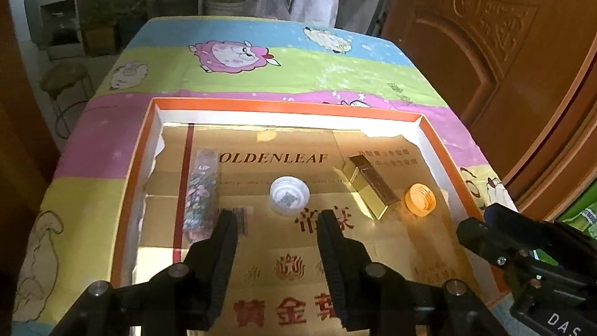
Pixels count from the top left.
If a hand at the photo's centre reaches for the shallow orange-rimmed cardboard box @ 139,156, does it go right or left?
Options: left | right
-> left
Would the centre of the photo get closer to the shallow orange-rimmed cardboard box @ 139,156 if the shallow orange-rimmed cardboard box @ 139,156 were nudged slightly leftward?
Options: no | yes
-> no
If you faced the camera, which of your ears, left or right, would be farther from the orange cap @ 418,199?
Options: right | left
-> right
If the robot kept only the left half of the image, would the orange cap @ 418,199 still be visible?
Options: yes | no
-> no
